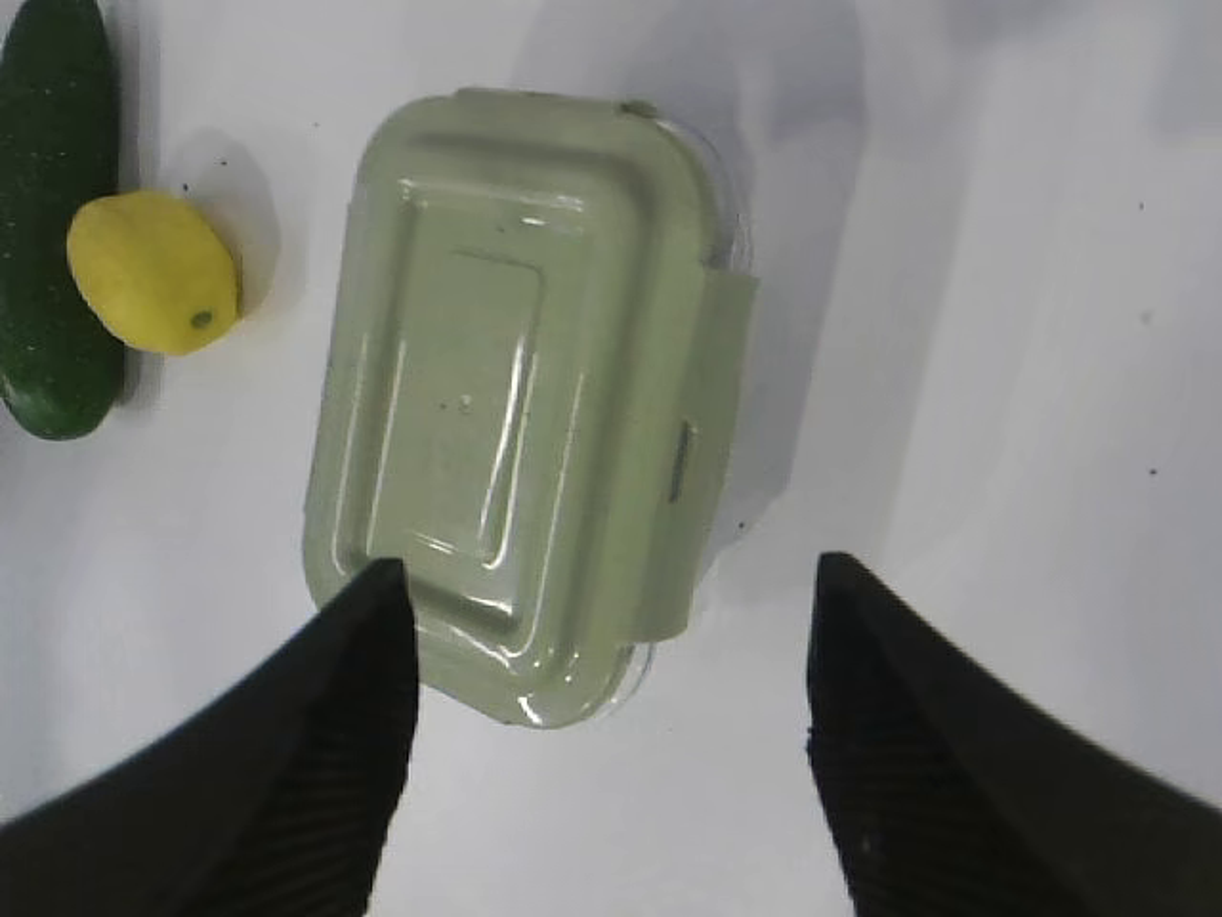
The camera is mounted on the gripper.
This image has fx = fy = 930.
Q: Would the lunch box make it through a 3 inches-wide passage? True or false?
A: False
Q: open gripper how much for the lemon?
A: About 1.9 inches
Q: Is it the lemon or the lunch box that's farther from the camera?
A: The lemon
